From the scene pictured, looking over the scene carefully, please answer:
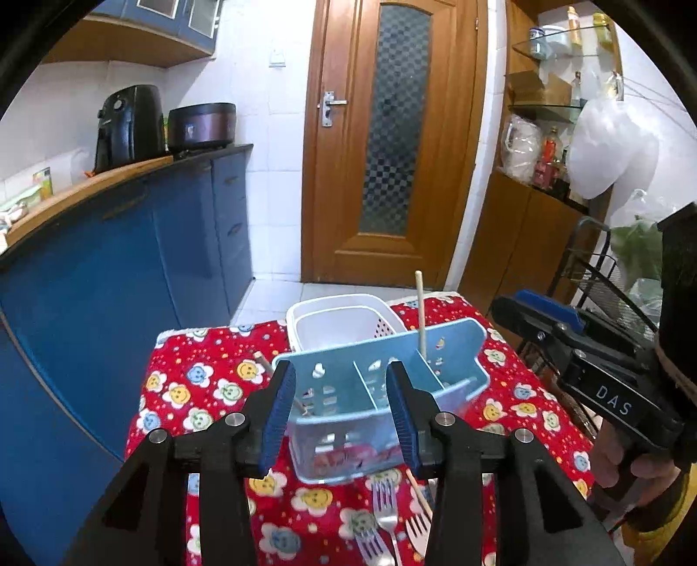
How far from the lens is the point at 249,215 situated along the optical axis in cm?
134.7

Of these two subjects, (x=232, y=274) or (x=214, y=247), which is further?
(x=232, y=274)

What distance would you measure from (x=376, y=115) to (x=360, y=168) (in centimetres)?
28.3

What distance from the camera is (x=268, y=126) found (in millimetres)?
1080

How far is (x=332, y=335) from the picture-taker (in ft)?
1.23

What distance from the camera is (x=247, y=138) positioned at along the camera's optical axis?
1.11m

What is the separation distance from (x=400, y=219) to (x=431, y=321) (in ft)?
3.41

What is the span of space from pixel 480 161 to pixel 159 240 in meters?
1.46

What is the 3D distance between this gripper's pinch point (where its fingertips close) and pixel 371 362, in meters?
0.10

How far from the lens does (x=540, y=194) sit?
2.438ft

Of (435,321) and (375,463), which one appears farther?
(435,321)

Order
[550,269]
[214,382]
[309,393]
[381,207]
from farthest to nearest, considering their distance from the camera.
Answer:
[381,207], [550,269], [214,382], [309,393]

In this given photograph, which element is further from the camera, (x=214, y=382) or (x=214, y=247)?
(x=214, y=247)

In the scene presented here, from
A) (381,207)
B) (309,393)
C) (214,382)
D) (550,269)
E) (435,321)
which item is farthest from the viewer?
(381,207)

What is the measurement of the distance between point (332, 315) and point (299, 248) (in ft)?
3.88

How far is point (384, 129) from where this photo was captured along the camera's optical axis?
3.584ft

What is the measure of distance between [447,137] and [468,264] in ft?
2.24

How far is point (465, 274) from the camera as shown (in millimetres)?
1374

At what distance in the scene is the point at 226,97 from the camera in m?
0.96

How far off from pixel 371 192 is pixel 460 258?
2.137 feet

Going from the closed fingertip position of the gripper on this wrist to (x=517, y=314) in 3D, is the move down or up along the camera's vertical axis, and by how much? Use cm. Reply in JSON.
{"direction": "up", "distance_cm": 2.5}

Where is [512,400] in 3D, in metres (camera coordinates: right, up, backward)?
(0.252, -0.152, -0.320)

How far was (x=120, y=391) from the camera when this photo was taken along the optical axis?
434 mm

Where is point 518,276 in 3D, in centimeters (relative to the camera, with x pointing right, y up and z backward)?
(70.5, 8.6, -91.1)

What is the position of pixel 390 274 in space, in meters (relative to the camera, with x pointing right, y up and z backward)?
(0.276, 0.138, -1.539)

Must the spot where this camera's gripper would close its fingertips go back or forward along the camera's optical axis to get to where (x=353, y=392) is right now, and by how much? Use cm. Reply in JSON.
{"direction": "forward", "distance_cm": 10.6}

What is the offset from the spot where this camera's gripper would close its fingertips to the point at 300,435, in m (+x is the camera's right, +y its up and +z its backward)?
(-0.028, -0.058, -0.032)
